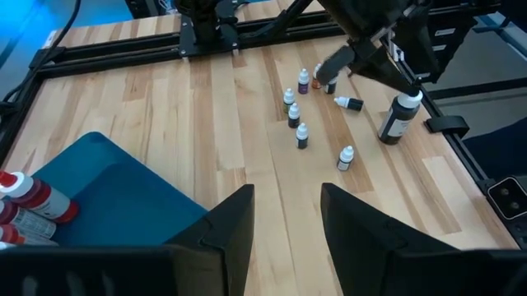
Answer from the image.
left or right to line up w/ the small white-capped bottle seen at (347, 153)?
Answer:
right
What's the remaining forward stroke to the small white-capped bottle seen at (347, 153)?
Answer:
24.8 cm
